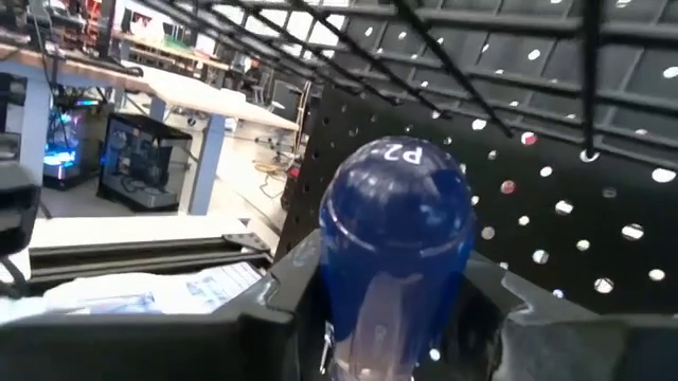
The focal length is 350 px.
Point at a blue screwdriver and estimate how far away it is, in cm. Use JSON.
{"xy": [397, 238], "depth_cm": 6.5}
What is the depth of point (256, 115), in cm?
198.7
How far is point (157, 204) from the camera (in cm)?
211.1
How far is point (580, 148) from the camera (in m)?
0.152
